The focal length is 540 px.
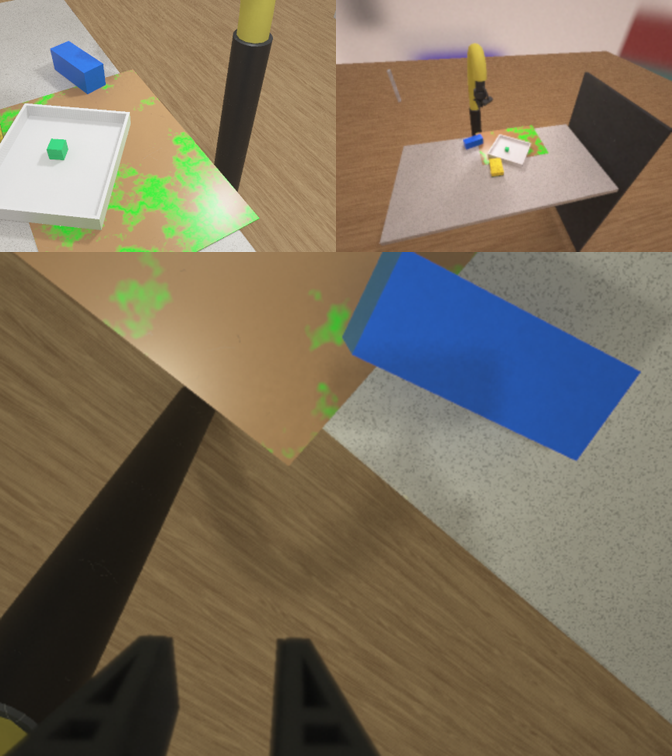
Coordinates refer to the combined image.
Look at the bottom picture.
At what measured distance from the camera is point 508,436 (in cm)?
30.5

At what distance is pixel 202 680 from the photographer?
151.8cm

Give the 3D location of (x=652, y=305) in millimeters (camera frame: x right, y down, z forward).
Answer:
(154, -97, 282)

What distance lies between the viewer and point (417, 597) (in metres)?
1.448

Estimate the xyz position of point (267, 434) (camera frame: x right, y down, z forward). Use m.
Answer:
(-0.037, -0.037, 0.292)

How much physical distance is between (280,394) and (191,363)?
0.047 metres

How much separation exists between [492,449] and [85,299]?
224 mm

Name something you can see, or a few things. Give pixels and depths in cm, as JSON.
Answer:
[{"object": "block", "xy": [484, 353], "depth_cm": 23.3}]

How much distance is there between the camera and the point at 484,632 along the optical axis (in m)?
1.511

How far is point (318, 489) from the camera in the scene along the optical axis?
4.247 ft

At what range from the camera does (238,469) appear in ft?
4.127

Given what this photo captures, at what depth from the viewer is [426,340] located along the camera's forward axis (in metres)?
0.229

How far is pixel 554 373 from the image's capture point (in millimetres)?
239

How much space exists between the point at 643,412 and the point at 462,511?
0.106m
